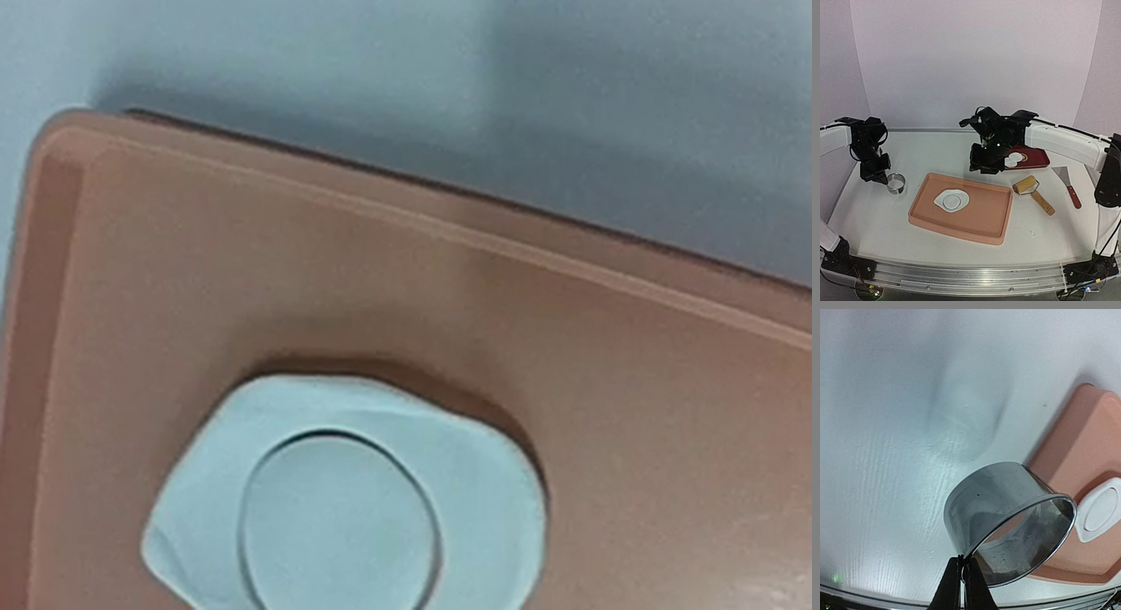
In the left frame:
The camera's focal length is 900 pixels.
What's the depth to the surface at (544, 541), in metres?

0.233 metres

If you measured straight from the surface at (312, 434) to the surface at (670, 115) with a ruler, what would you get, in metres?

0.135 metres

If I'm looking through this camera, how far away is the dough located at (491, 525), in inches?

9.3 inches

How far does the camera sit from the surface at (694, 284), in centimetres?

20.2 centimetres

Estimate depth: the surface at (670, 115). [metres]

0.235 metres

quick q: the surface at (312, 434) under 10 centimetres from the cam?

No

